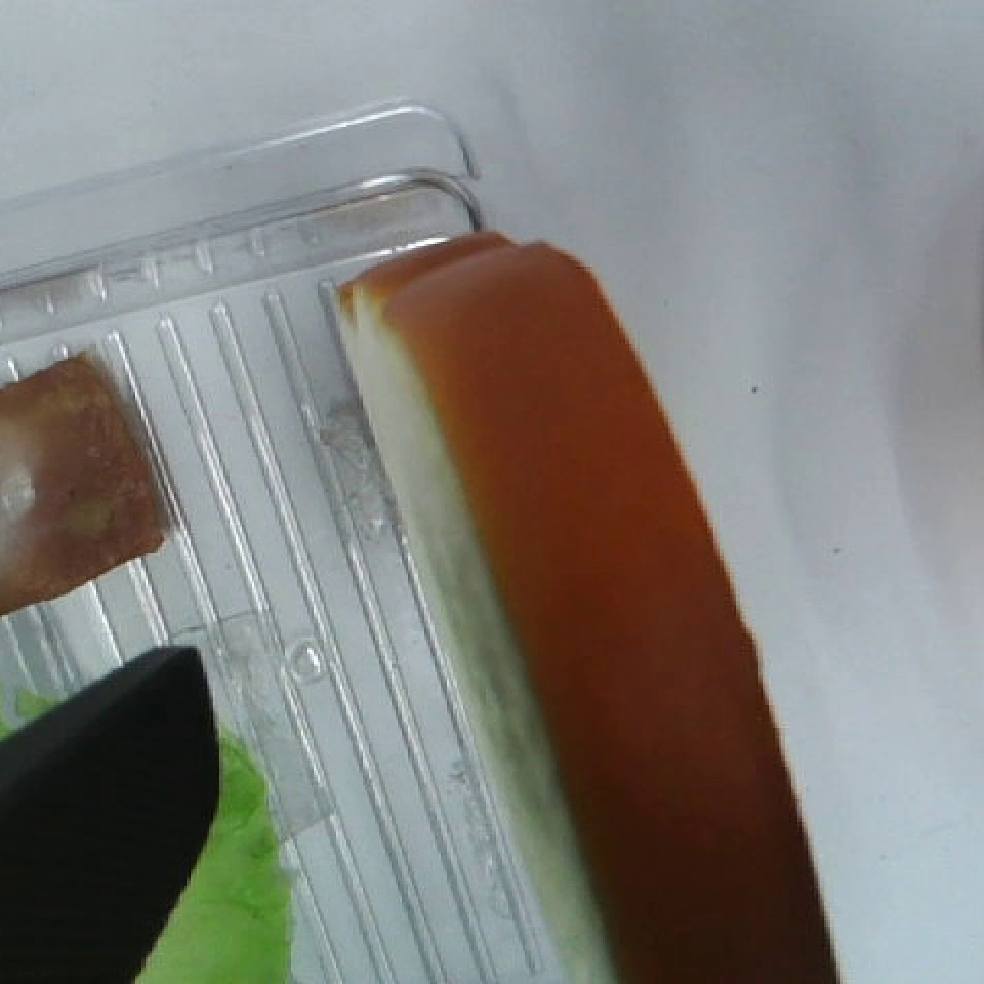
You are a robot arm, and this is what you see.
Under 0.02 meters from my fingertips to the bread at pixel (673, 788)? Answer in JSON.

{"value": false}

